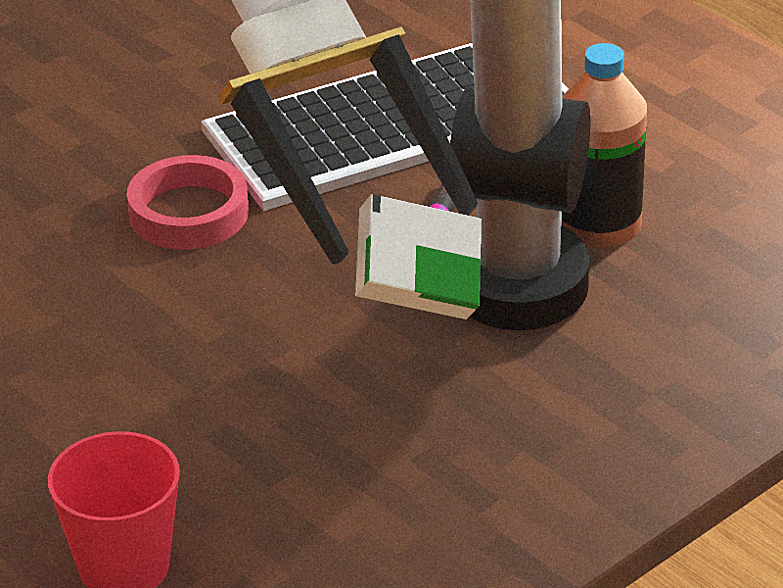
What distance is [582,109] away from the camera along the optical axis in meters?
1.941

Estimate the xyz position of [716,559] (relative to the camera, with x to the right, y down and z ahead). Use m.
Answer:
(0.375, 0.305, 3.003)

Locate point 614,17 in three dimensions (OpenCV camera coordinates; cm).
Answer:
(20.2, -25.1, 236.0)

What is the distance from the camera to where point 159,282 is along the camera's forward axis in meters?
2.067

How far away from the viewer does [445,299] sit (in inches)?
63.56

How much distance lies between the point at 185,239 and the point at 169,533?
378 mm

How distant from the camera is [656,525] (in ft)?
6.029

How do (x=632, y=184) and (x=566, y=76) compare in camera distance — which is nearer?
(x=632, y=184)

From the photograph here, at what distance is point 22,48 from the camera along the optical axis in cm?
233.9

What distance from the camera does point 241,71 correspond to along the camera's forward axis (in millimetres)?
2303

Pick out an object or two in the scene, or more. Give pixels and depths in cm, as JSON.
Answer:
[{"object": "box", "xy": [418, 257], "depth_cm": 161.8}, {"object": "bottle", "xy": [610, 152], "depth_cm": 203.3}]

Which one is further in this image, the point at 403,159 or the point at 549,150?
the point at 403,159

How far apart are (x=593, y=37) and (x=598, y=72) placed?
32.9cm

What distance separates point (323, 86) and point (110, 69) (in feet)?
0.653

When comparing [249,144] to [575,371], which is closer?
[575,371]

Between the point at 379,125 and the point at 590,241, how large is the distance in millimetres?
229

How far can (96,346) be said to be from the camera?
2.006 metres

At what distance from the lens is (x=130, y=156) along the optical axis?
2.204 meters
